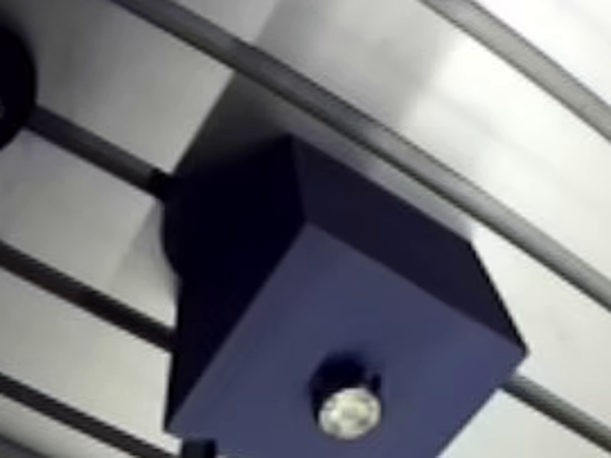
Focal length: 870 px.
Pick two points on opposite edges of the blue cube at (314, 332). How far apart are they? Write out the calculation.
Physical size ≈ 11.1 cm
Endpoints: (166, 246), (468, 421)
Size in the image = sqrt((468 - 166)^2 + (421 - 246)^2) = 349 px
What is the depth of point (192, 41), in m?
0.26
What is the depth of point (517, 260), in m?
0.30
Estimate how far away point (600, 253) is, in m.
0.29
